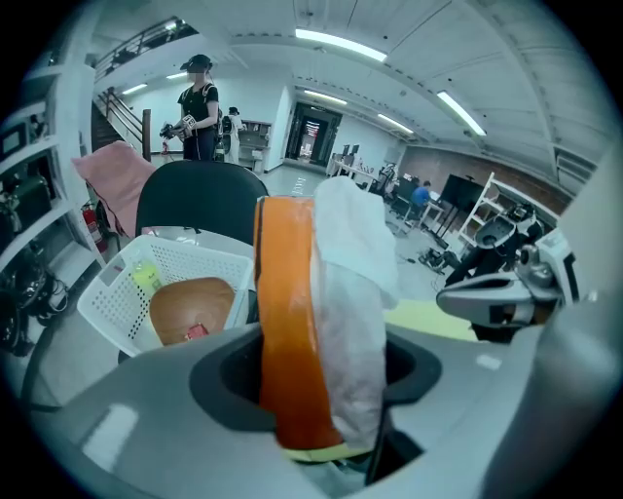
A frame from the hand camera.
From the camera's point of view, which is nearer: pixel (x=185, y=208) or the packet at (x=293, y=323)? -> I'd say the packet at (x=293, y=323).
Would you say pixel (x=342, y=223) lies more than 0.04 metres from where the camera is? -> yep
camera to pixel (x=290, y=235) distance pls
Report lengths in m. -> The camera is 0.085 metres from pixel (x=290, y=235).
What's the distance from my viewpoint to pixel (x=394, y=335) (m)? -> Depth: 0.073 metres.
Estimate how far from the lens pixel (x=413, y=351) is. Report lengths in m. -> Somewhere near 0.065 metres.
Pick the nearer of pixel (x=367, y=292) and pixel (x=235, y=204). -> Pixel (x=367, y=292).
